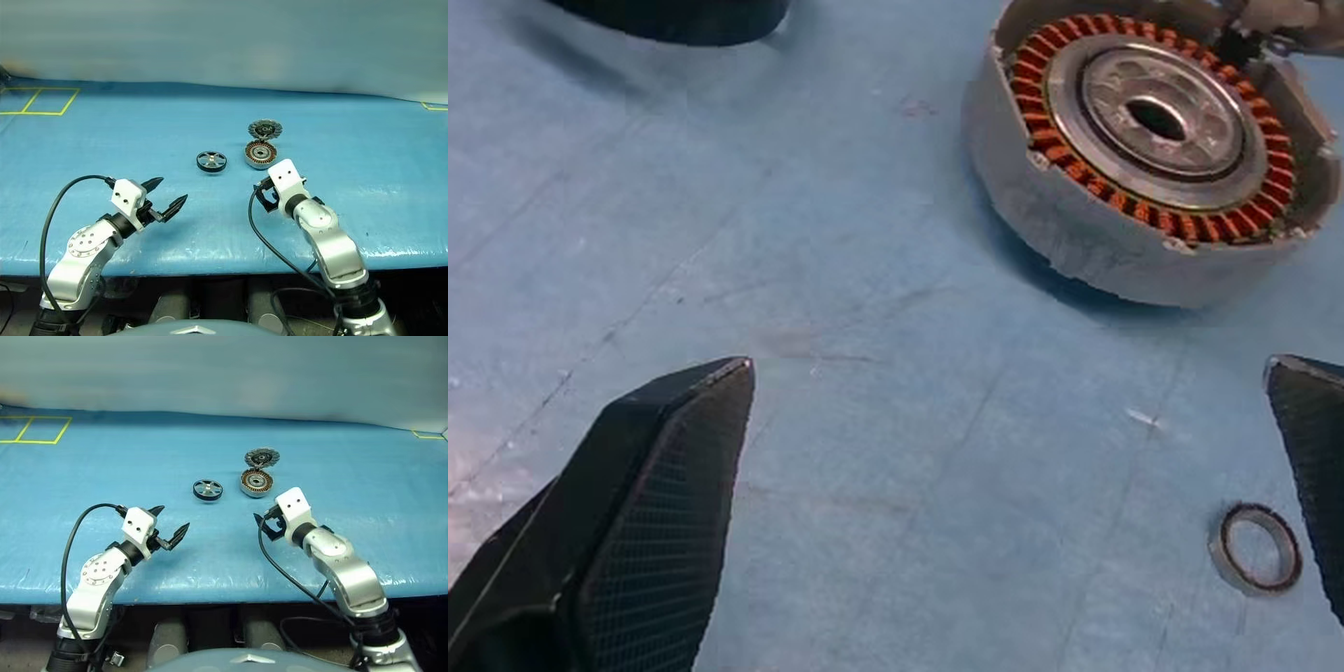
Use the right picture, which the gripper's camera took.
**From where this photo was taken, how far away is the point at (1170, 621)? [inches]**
The depth is 6.9 in.

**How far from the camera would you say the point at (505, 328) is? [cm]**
17.4 cm from the camera.

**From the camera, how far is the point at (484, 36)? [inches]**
Somewhere near 8.5 in.

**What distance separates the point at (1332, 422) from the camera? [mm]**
The camera is 88 mm from the point at (1332, 422).

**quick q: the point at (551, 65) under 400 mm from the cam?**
yep

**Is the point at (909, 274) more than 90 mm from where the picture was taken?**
yep

